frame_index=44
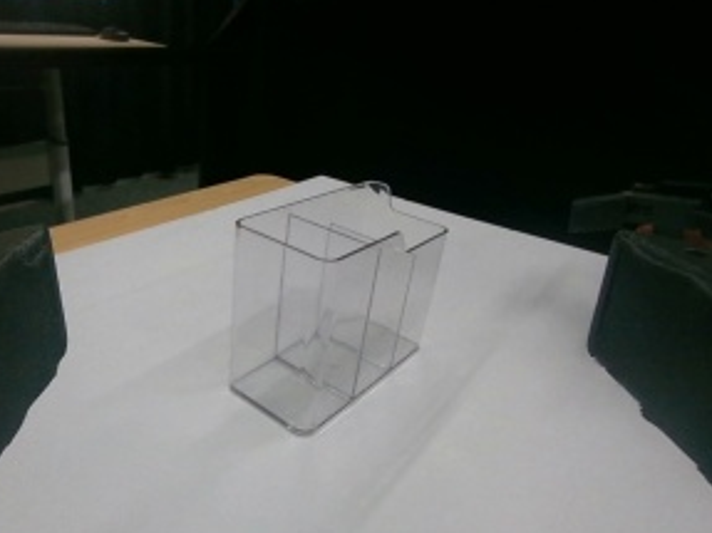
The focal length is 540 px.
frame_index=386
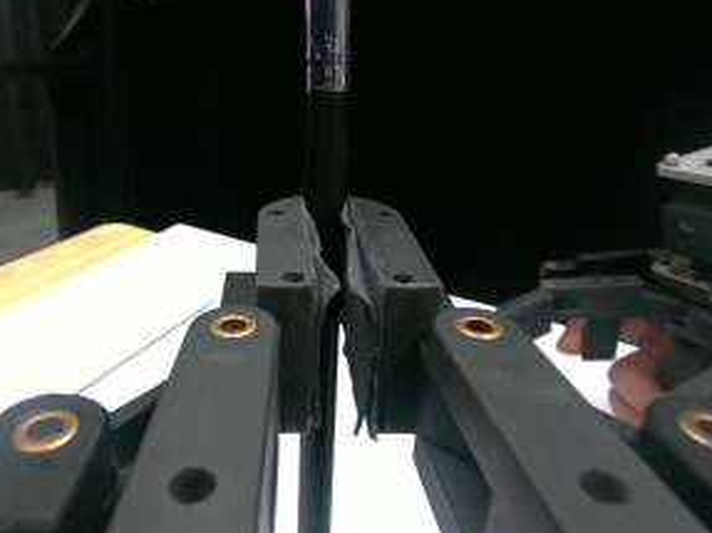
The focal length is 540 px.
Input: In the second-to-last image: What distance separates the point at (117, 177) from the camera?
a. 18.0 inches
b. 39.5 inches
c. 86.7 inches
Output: c
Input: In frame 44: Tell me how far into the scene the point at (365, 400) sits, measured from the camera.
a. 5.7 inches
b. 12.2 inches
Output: b
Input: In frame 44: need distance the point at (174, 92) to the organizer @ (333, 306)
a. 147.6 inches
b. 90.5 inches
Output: b
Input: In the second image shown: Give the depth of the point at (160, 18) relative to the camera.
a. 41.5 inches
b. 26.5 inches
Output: a
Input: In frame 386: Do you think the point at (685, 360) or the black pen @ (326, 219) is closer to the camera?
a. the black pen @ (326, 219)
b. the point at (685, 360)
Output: a
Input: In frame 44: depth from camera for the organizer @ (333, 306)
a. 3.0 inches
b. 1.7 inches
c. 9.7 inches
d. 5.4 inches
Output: c
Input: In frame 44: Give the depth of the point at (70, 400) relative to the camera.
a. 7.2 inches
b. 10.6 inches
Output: b
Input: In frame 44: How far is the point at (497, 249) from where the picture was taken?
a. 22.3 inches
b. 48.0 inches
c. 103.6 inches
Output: a
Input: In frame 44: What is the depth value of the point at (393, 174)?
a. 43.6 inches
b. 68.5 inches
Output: a
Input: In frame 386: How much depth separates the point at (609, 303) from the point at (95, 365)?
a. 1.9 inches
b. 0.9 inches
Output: a
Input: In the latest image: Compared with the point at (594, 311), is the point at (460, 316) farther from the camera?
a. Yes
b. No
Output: b
